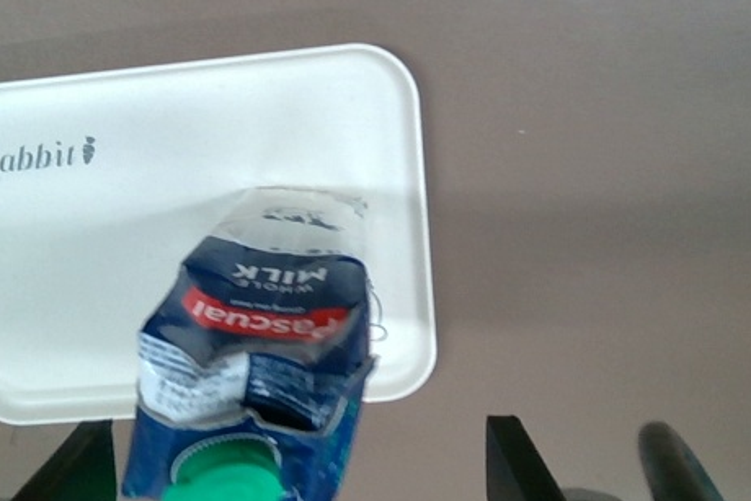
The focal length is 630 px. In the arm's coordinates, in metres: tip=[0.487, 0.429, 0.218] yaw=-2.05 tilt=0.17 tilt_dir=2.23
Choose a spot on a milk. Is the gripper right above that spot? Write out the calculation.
Milk: at (255, 361)
Spot straight below the gripper: (311, 372)
Offset right in the picture ~ -0.016 m
Offset up in the picture ~ 0.005 m
Picture right, in the arm's axes = (cos(yaw), sin(yaw)) = (cos(-2.05), sin(-2.05)) = (-0.461, -0.887)
Picture up, in the arm's axes = (-sin(yaw), cos(yaw)) = (0.887, -0.461)
Move = offset right * picture right + offset up * picture up = -0.016 * (-0.461, -0.887) + 0.005 * (0.887, -0.461) = (0.012, 0.012) m
Goal = tip + move = (0.487, 0.429) + (0.012, 0.012) = (0.499, 0.441) m
Length of the move = sqrt(0.012**2 + 0.012**2) = 0.017 m
Lined up (within 0.02 m)? 0.017 < 0.02, so yes
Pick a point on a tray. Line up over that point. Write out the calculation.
Tray: at (61, 263)
Spot straight below the gripper: (311, 372)
Offset right in the picture ~ -0.174 m
Offset up in the picture ~ -0.038 m, after correcting for the viewing angle (in raw pixels, the point is above the landing spot)
Picture right, in the arm's axes = (cos(yaw), sin(yaw)) = (cos(-2.05), sin(-2.05)) = (-0.461, -0.887)
Picture up, in the arm's axes = (-sin(yaw), cos(yaw)) = (0.887, -0.461)
Move = offset right * picture right + offset up * picture up = -0.174 * (-0.461, -0.887) + (-0.038) * (0.887, -0.461) = (0.047, 0.172) m
Goal = tip + move = (0.487, 0.429) + (0.047, 0.172) = (0.534, 0.601) m
Length of the move = sqrt(0.047**2 + 0.172**2) = 0.178 m
Lined up to begin with (within 0.02 m)? 0.178 >= 0.02, so no
